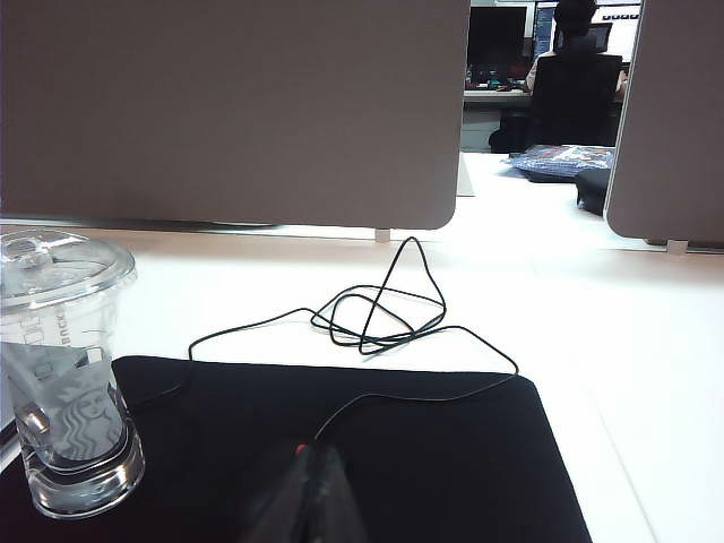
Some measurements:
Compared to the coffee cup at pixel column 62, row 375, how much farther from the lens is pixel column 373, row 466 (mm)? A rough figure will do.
76
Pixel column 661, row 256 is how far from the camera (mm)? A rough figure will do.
695
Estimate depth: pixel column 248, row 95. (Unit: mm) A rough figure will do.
677
